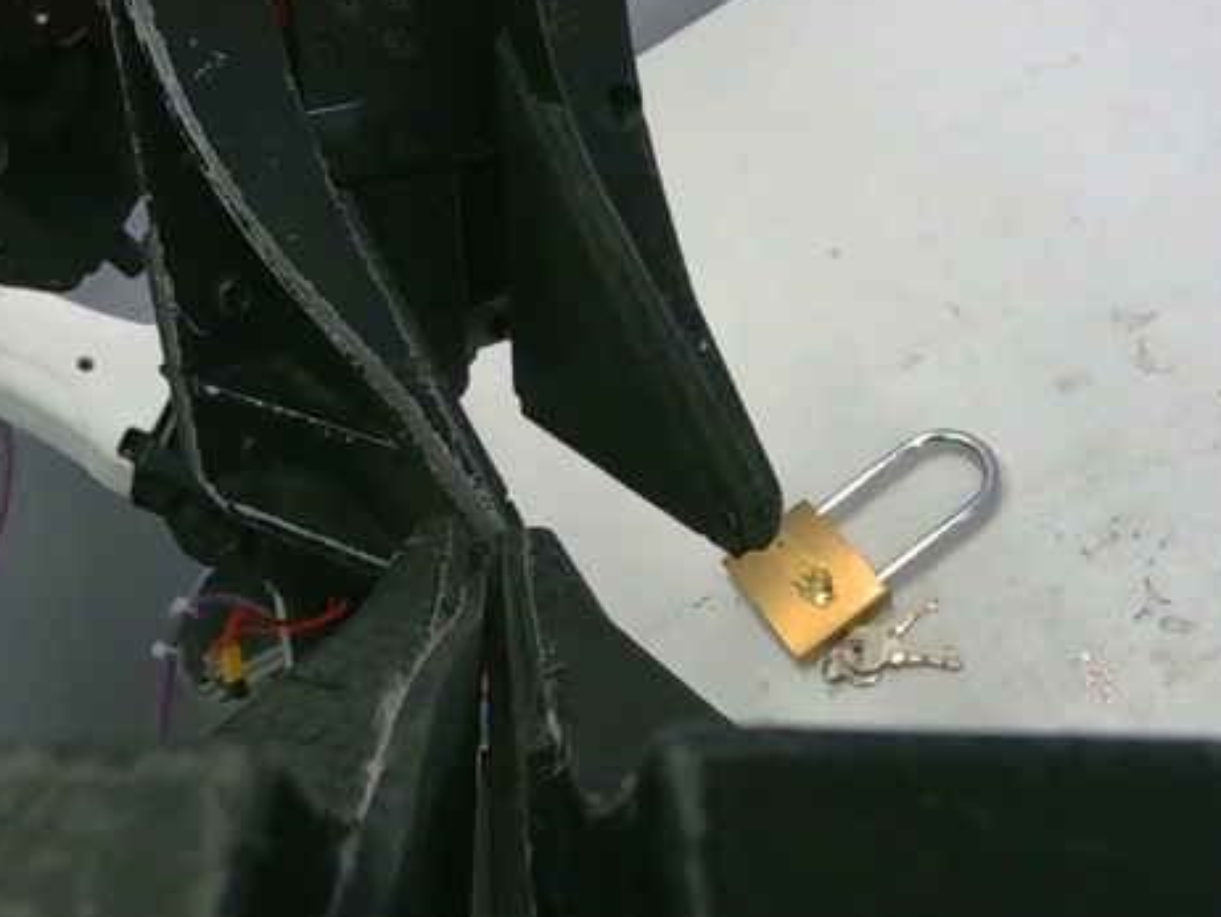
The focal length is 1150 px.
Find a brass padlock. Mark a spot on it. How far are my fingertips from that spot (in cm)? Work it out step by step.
Where the fingertips would meet: pixel (483, 546), depth ~ 14.9 cm
Brass padlock: pixel (807, 577), depth ~ 46.7 cm
Ahead = object depth - fingertip depth = 46.7 - 14.9 = 31.8 cm
Right of the fingertips ~ 12.5 cm
Down from the fingertips ~ 5.2 cm
Straight-line distance = sqrt(ahead**2 + right**2 + down**2) = sqrt(31.8**2 + 12.5**2 + 5.2**2) = 34.6 cm
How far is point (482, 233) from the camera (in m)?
0.222
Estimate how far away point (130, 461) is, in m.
0.471
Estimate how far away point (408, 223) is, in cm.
21.2
